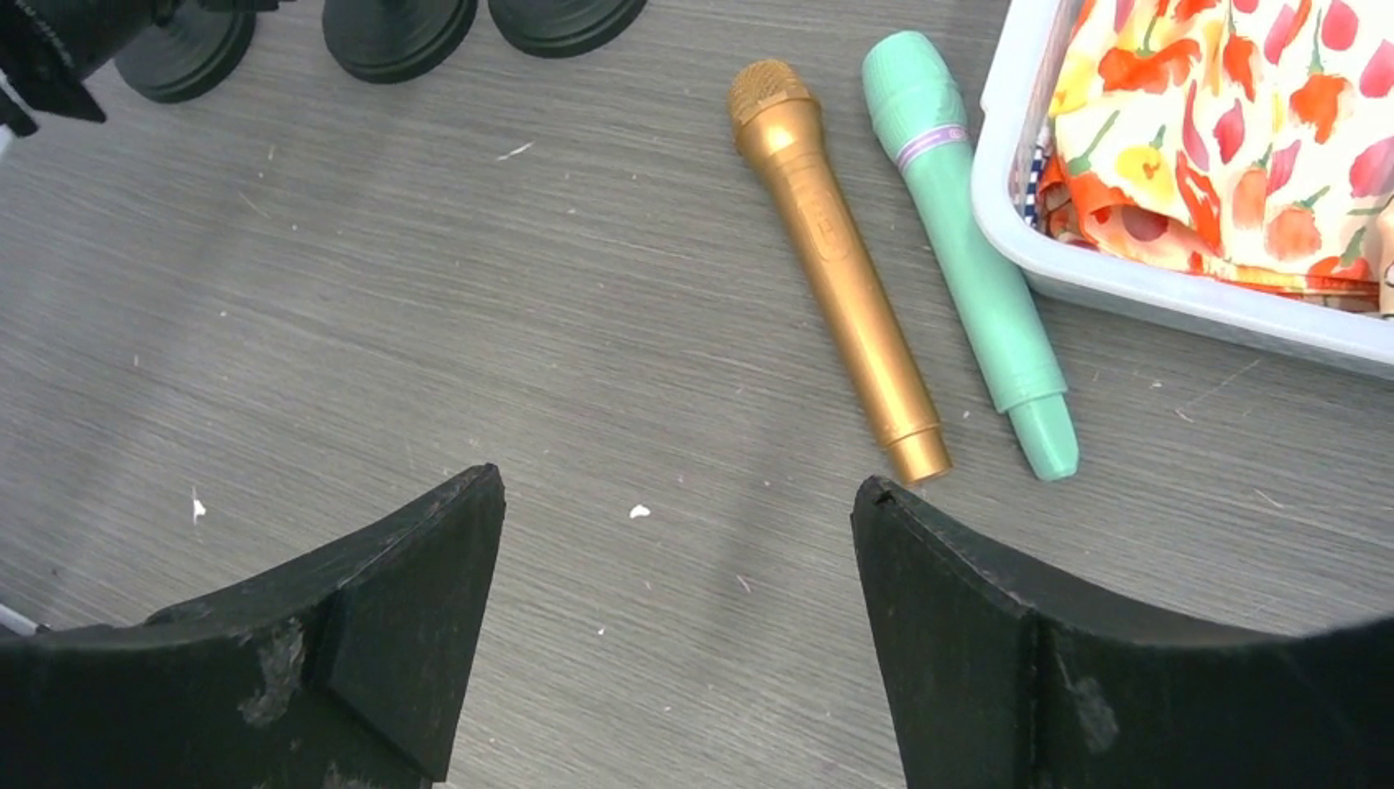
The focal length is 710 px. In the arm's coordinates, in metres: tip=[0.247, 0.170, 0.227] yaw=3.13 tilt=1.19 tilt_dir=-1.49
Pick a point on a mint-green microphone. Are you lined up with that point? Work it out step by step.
Mint-green microphone: pixel (908, 81)
Where the gripper would land, going straight down: (775, 566)
Offset right in the picture ~ 0.080 m
Offset up in the picture ~ 0.230 m
Picture right, in the arm's axes = (cos(yaw), sin(yaw)) = (cos(3.13), sin(3.13)) = (-1.000, 0.012)
Picture up, in the arm's axes = (-sin(yaw), cos(yaw)) = (-0.012, -1.000)
Move = offset right * picture right + offset up * picture up = 0.080 * (-1.000, 0.012) + 0.230 * (-0.012, -1.000) = (-0.083, -0.229) m
New position = tip + move = (0.247, 0.170) + (-0.083, -0.229) = (0.164, -0.059) m
Distance to move = sqrt((-0.083)**2 + (-0.229)**2) = 0.244 m
Lined up (within 0.02 m)? 0.244 >= 0.02, so no
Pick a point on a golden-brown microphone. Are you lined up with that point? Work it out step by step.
Golden-brown microphone: pixel (776, 115)
Where the gripper would land, going straight down: (775, 566)
Offset right in the picture ~ 0.014 m
Offset up in the picture ~ 0.219 m
Picture right, in the arm's axes = (cos(yaw), sin(yaw)) = (cos(3.13), sin(3.13)) = (-1.000, 0.012)
Picture up, in the arm's axes = (-sin(yaw), cos(yaw)) = (-0.012, -1.000)
Move = offset right * picture right + offset up * picture up = 0.014 * (-1.000, 0.012) + 0.219 * (-0.012, -1.000) = (-0.017, -0.219) m
New position = tip + move = (0.247, 0.170) + (-0.017, -0.219) = (0.230, -0.049) m
Distance to move = sqrt((-0.017)**2 + (-0.219)**2) = 0.220 m
Lined up (within 0.02 m)? 0.220 >= 0.02, so no
